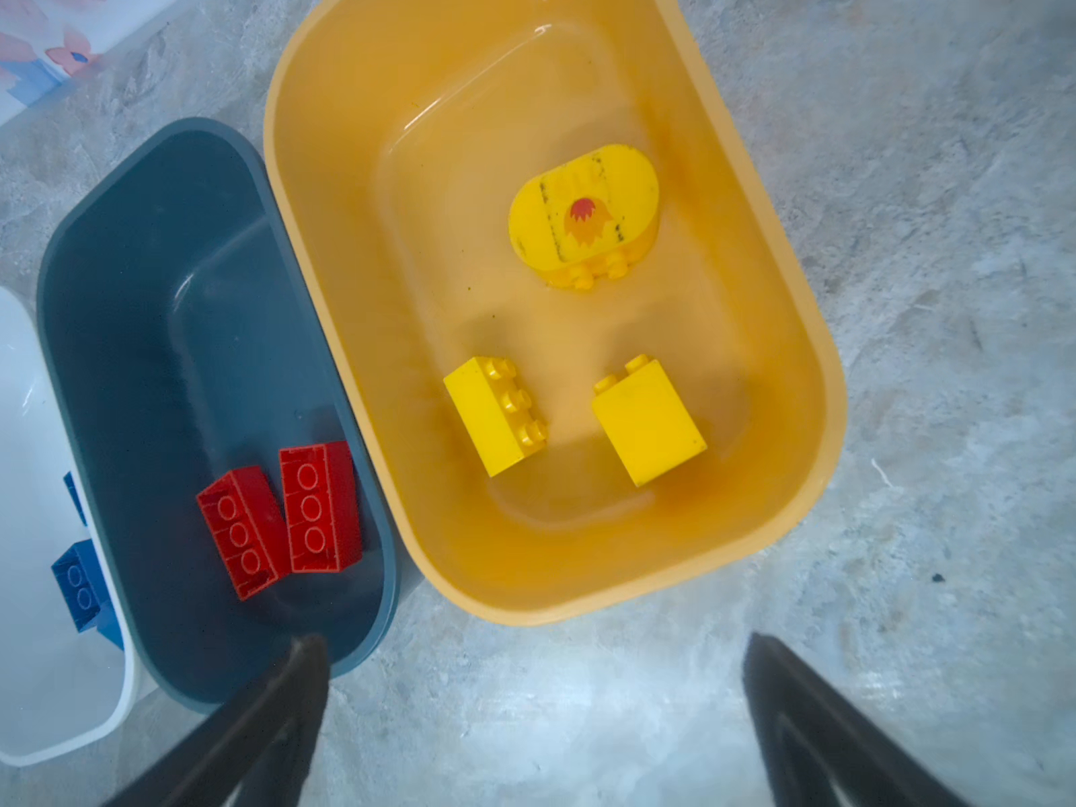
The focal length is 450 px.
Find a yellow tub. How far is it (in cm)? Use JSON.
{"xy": [433, 99], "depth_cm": 23.1}
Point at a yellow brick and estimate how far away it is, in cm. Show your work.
Location: (639, 410)
Edges: (622, 380), (672, 467)
Span in pixels = √((672 − 622)² + (467 − 380)²) = 100 px
Real span ≈ 3.8 cm
Distance from the camera = focal length × real span / span in pixels = 450 × 3.8 / 100 = 17.1 cm
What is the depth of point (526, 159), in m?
0.224
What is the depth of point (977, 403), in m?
0.179
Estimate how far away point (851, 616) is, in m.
0.194
